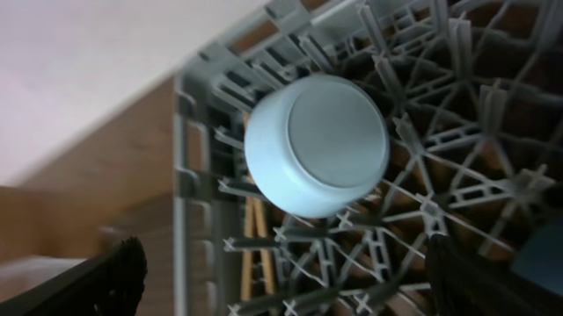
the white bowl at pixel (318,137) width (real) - 110 mm
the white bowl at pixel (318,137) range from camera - 201 mm
